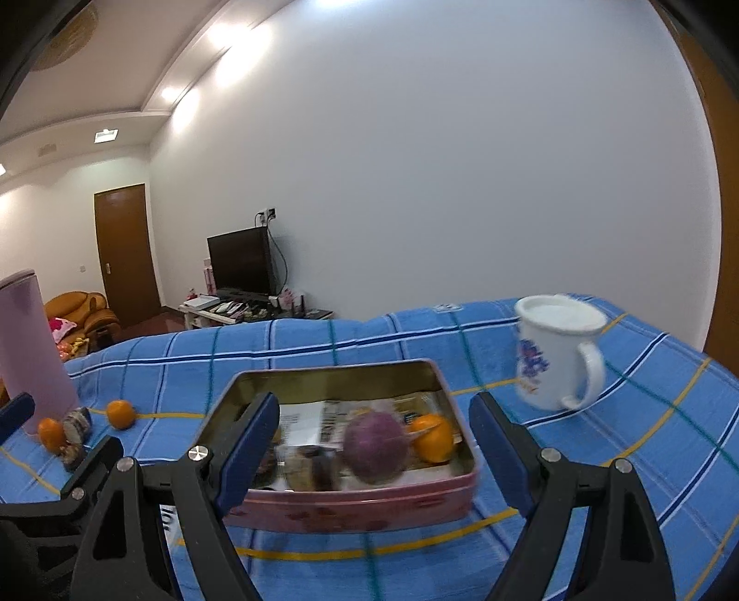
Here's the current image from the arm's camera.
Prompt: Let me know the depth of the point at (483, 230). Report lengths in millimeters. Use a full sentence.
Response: The range from the camera to the point at (483, 230) is 1110 mm.

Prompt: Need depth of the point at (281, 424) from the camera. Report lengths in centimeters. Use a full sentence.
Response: The point at (281, 424) sits 25.9 cm from the camera.

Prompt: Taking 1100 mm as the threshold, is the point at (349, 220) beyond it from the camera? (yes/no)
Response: yes

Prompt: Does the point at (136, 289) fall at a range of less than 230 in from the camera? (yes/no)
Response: yes

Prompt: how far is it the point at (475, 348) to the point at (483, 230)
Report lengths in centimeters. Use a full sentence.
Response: The point at (483, 230) lies at a distance from the point at (475, 348) of about 95.2 cm.

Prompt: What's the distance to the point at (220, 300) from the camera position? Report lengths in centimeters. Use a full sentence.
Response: Relative to the camera, the point at (220, 300) sits at a depth of 205.4 cm.

